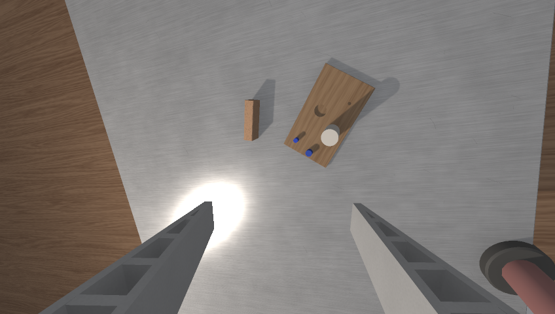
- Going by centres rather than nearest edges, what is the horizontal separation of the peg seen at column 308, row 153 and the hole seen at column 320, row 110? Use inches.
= 3.0
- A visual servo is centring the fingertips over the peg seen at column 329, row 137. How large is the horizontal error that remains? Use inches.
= 0.5
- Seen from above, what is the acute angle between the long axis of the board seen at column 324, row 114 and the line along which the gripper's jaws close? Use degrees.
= 63
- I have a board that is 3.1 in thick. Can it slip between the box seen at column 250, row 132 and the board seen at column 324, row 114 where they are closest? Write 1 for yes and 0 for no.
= 0
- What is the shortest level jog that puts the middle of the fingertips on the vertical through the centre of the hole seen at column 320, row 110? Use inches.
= 1.7
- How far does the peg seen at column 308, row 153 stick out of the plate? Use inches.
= 0.4
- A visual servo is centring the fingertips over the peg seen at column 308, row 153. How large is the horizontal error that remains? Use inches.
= 1.7
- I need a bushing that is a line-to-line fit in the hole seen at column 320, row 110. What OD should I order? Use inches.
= 0.8
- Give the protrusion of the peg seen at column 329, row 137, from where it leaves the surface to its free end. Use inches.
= 2.4
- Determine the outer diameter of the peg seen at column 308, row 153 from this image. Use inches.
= 0.5
